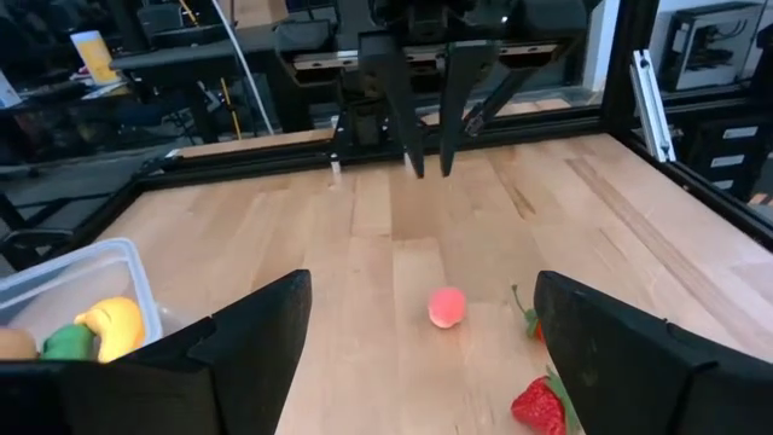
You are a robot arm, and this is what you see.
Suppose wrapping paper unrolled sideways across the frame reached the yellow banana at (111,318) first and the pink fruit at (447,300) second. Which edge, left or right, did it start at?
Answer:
Left.
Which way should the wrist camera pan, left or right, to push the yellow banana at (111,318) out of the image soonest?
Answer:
Right.
